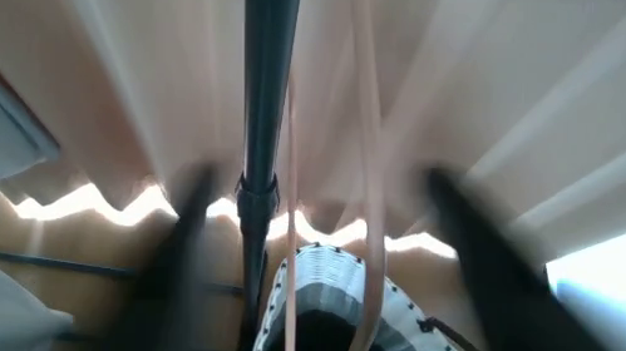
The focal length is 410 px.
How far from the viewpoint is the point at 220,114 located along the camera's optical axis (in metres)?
0.625

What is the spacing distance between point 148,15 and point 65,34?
0.115m

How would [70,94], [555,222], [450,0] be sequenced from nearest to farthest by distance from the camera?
[450,0]
[70,94]
[555,222]

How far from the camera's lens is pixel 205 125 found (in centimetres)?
65.7

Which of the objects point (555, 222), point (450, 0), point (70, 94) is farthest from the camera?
point (555, 222)

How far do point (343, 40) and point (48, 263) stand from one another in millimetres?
875

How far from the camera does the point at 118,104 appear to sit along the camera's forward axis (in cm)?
61.2

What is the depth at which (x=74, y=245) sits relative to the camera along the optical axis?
3.116 ft

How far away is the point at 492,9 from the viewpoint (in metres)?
0.436

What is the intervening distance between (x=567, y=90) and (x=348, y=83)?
0.926ft

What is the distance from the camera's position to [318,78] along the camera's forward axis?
0.537m

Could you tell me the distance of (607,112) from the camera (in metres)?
0.576

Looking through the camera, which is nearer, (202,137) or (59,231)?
(202,137)

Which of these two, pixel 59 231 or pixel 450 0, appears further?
pixel 59 231

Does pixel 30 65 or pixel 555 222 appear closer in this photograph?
pixel 30 65

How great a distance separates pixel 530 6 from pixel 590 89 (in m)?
0.182

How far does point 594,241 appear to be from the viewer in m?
0.940

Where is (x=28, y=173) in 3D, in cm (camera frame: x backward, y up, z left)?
(-82.0, 0.4, 59.7)

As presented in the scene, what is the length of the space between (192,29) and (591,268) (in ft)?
3.233

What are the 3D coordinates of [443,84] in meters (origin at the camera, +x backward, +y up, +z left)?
(-0.545, 0.118, -0.169)

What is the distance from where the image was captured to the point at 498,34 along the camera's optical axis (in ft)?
1.529

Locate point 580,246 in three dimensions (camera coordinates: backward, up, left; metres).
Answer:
(-0.979, -0.167, -0.625)

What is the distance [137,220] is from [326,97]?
2.180 ft
